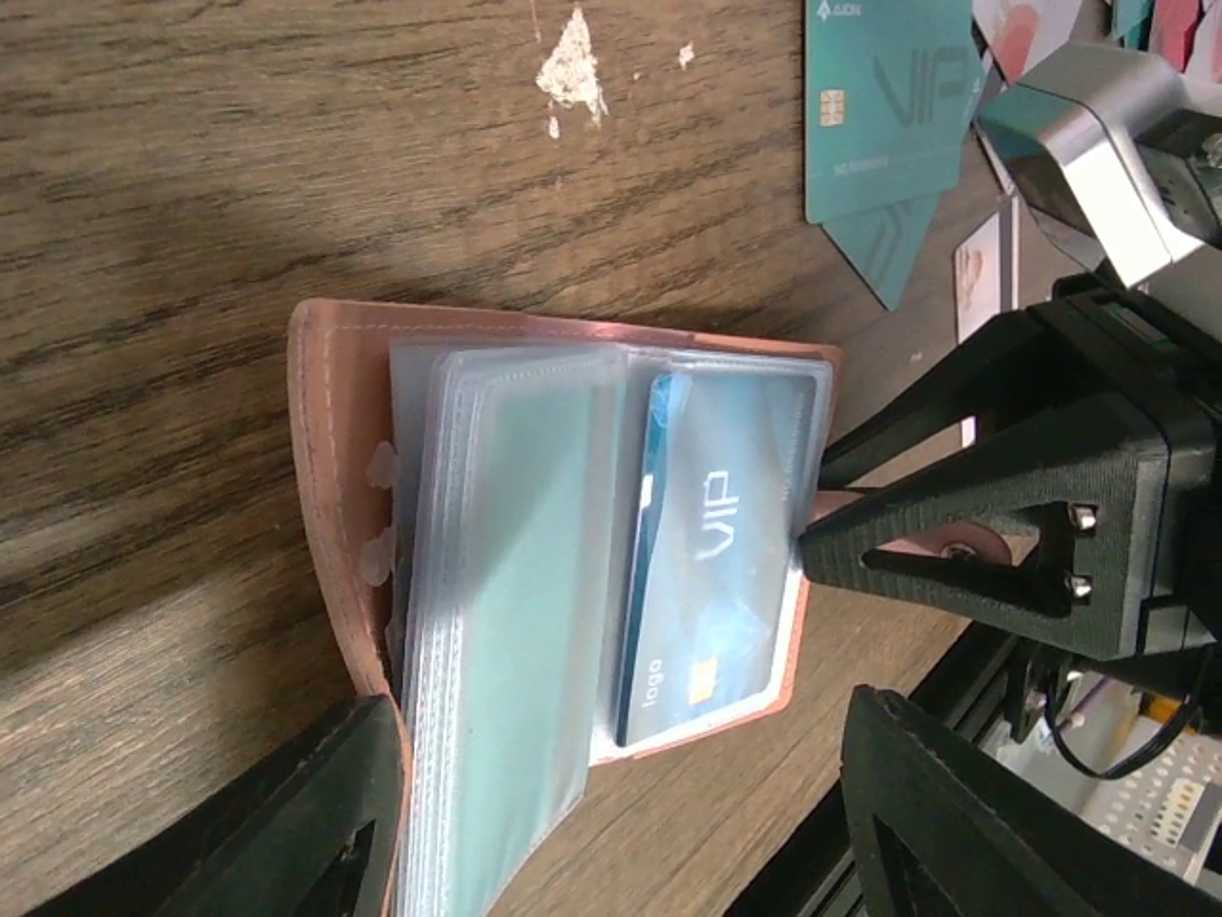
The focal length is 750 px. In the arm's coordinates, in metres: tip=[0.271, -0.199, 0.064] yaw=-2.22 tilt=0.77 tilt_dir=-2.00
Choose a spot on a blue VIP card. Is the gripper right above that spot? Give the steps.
Blue VIP card: at (728, 434)
Spot straight below the gripper: (479, 644)
Offset right in the picture: about 0.073 m
Offset up in the picture: about 0.019 m
Picture right, in the arm's axes = (cos(yaw), sin(yaw)) = (cos(-2.22), sin(-2.22)) = (-0.605, -0.797)
Picture up, in the arm's axes = (-sin(yaw), cos(yaw)) = (0.797, -0.605)
Move = offset right * picture right + offset up * picture up = 0.073 * (-0.605, -0.797) + 0.019 * (0.797, -0.605) = (-0.029, -0.070) m
New position = tip + move = (0.271, -0.199) + (-0.029, -0.070) = (0.242, -0.269) m
Length of the move = sqrt((-0.029)^2 + (-0.070)^2) = 0.076 m
Lined up (within 0.02 m)? 0.076 >= 0.02, so no
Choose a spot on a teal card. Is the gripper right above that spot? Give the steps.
Teal card: at (892, 65)
Spot straight below the gripper: (479, 644)
Offset right in the picture: about 0.155 m
Offset up in the picture: about 0.107 m
Picture right, in the arm's axes = (cos(yaw), sin(yaw)) = (cos(-2.22), sin(-2.22)) = (-0.605, -0.797)
Picture up, in the arm's axes = (-sin(yaw), cos(yaw)) = (0.797, -0.605)
Move = offset right * picture right + offset up * picture up = 0.155 * (-0.605, -0.797) + 0.107 * (0.797, -0.605) = (-0.008, -0.188) m
New position = tip + move = (0.271, -0.199) + (-0.008, -0.188) = (0.263, -0.387) m
Length of the move = sqrt((-0.008)^2 + (-0.188)^2) = 0.188 m
Lined up (within 0.02 m)? 0.188 >= 0.02, so no
